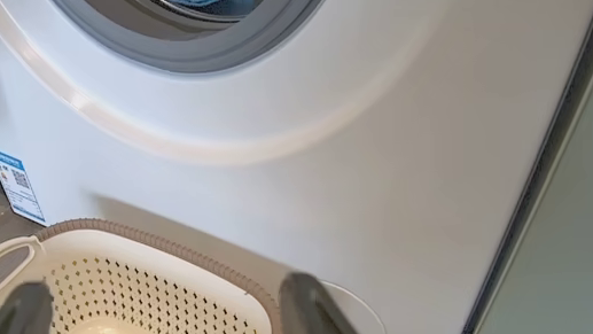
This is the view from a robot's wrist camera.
From the look of it, the washer seen at x=353, y=131 is 423 mm from the camera.
The Euclidean distance from the point at x=178, y=219 to the washer seen at x=353, y=131 measures 239 mm.
The camera is separated from the point at x=421, y=288 by 485 mm.
As the crow flies, the point at x=421, y=288 to the point at x=48, y=36 is 412 mm.
The point at x=48, y=36 has a depth from the camera of 528 mm.
Depth-wise, of the point at x=422, y=310 and the point at x=178, y=219, the nearer is the point at x=422, y=310.
The image puts the point at x=430, y=211 at a depth of 435 mm.
